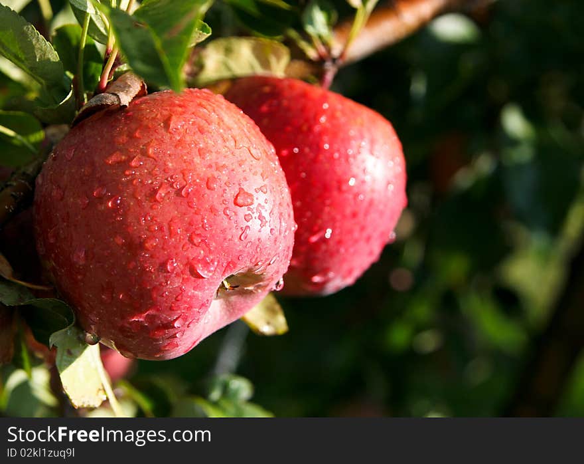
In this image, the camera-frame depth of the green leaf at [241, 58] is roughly 42.1 cm.
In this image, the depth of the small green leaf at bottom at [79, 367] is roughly 34.5 cm.
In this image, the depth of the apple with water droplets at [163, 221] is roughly 31.9 cm.
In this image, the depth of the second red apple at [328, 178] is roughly 37.9 cm.
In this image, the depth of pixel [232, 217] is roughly 32.6 cm.
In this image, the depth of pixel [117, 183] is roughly 32.0 cm.
